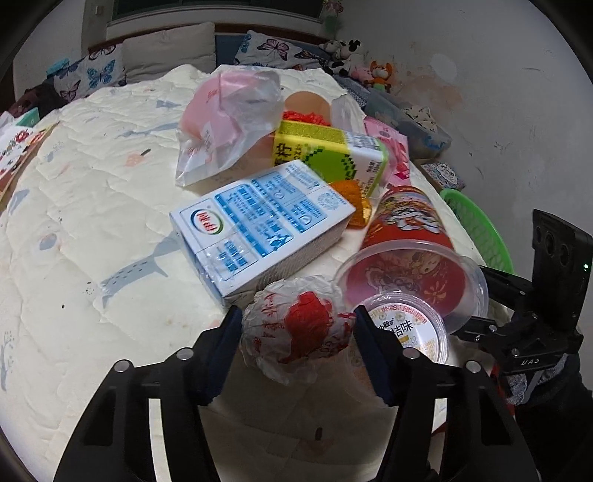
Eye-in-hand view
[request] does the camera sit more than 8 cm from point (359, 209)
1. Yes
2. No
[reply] 1
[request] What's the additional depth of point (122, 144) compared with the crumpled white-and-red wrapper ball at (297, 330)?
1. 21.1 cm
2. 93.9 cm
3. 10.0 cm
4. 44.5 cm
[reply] 3
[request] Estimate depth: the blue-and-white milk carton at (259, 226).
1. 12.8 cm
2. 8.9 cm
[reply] 1
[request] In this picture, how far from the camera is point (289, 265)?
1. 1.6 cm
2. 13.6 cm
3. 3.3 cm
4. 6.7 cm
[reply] 2
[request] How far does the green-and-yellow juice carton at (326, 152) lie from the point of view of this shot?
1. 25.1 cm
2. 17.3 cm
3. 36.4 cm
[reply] 2
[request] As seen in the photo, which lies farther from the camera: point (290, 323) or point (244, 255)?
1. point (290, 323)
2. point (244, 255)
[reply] 2
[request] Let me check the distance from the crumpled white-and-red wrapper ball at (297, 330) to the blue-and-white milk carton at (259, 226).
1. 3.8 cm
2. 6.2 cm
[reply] 2
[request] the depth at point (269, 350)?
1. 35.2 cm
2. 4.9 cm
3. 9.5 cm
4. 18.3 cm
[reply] 3
